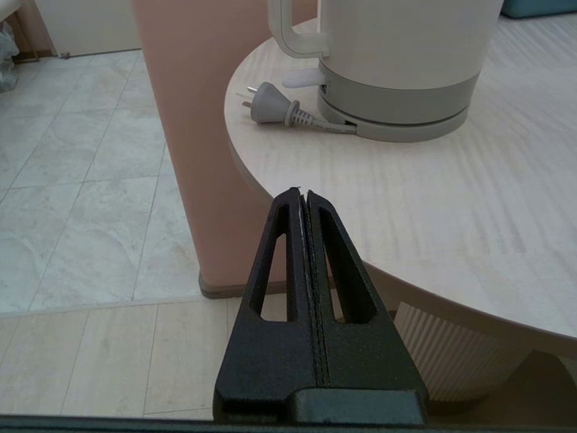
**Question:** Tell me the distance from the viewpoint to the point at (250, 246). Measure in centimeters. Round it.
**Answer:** Close to 100 centimeters.

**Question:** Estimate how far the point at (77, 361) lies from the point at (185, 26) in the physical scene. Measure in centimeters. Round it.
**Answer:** Looks like 85 centimeters.

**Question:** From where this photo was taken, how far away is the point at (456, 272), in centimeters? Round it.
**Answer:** 25 centimeters.

